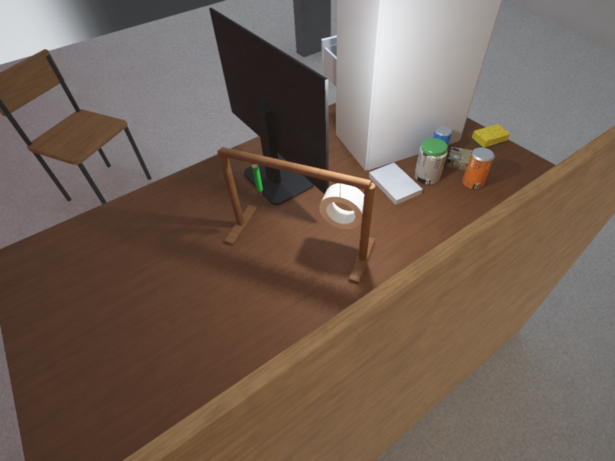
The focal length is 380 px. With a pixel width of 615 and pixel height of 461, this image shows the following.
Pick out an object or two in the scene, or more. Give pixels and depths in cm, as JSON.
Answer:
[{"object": "jar", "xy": [430, 160], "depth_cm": 119.3}, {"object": "sponge", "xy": [490, 136], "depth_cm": 136.6}, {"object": "box", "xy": [459, 158], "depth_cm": 130.2}]

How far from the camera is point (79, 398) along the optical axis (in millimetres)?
868

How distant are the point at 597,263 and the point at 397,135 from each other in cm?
159.5

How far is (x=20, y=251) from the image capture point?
1163 millimetres

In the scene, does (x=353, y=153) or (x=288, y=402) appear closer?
(x=288, y=402)

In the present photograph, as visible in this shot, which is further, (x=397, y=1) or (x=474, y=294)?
(x=397, y=1)

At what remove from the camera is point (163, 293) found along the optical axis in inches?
40.96

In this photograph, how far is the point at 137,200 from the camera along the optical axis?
1.286m

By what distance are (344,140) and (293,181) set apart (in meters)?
0.275

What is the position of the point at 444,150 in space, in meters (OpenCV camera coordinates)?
(0.420, -0.246, 1.177)

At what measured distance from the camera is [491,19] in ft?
3.589

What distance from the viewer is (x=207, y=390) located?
0.866 metres

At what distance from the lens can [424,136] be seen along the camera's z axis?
1.325 metres

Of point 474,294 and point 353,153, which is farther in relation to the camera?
point 353,153

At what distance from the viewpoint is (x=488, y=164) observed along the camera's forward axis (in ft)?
3.832

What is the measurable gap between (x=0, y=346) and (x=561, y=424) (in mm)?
2619

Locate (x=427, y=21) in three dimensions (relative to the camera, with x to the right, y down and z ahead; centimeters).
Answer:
(31.6, -55.2, 101.8)

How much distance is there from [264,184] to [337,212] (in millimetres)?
368
